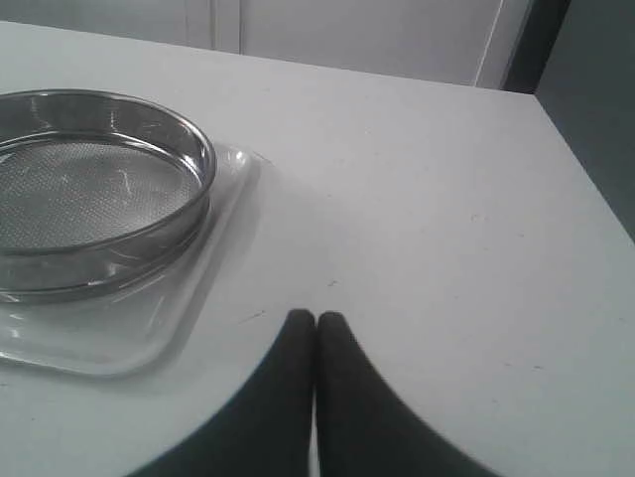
If I drew a straight line from the spot at (23, 71) to the tray at (149, 329), how long would it be? Tell me briefly.
About 43.7 cm apart.

Quick one: the spot at (267, 220) nearer the lens than the tray at (149, 329)? Answer yes or no.
No.

How far into the scene is the spot at (571, 88), counting from the camera? Tell me briefly.
Depth: 64.4 cm.

The spot at (23, 71) or the spot at (355, 230), which one's closer? Tell me briefly.
Looks like the spot at (355, 230).

distance camera the spot at (46, 186)
Tell me briefly.
Approximately 40.1 cm.

Say the depth of the spot at (260, 80). Tell me briefly.
62.9 cm, roughly.

What distance is the spot at (17, 334) from the camera at? Answer in a sentence.
I'd say 28.8 cm.

How far does the spot at (17, 334) sit from the spot at (46, 186)? Answer in a sentence.
It's about 15.3 cm.

